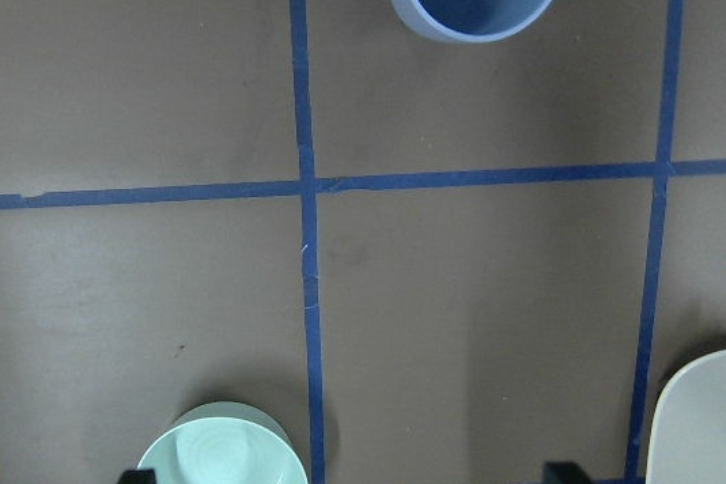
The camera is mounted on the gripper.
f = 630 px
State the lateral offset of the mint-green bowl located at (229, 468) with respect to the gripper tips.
Maybe 2.6 in left.
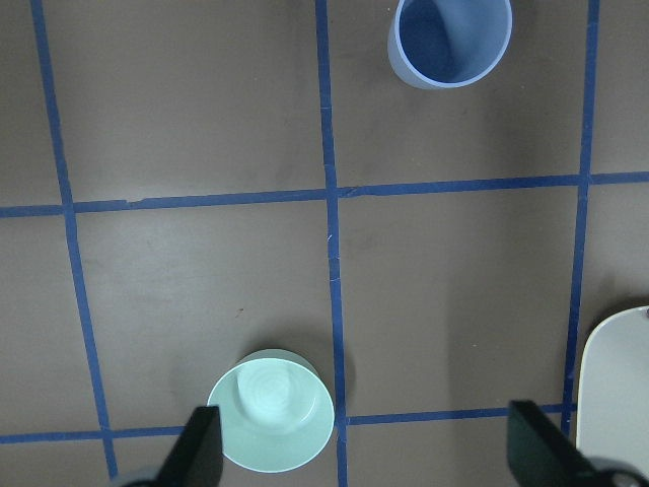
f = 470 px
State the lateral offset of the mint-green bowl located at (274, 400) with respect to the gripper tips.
Maybe 2.7 in left.
